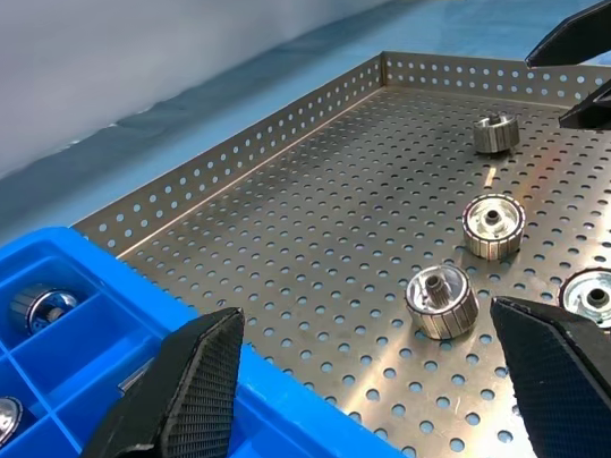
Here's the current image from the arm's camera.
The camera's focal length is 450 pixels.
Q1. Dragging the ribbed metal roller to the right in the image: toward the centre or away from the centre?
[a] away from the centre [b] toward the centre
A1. [a]

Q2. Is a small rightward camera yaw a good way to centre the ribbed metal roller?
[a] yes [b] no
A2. [a]

